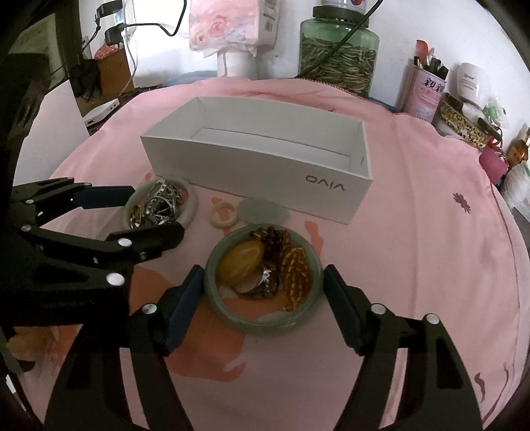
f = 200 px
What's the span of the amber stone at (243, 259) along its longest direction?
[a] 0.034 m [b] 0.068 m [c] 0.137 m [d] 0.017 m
a
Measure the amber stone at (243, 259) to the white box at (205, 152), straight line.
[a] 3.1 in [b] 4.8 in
a
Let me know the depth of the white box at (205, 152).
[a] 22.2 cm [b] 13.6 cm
b
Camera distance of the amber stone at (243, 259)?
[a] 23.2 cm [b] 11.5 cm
b
